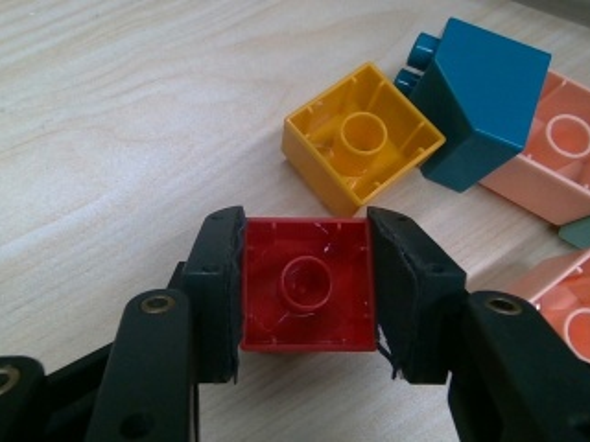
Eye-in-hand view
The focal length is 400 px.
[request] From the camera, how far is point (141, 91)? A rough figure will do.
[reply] Its depth is about 13 centimetres.
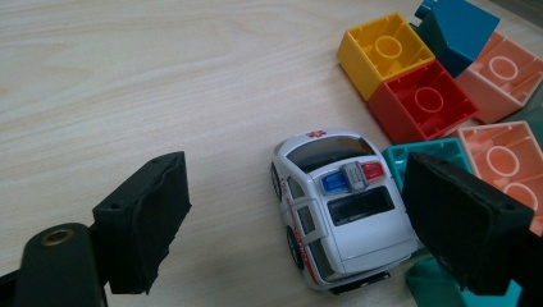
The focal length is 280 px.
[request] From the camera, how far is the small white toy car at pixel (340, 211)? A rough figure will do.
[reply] Its depth is about 9 centimetres.
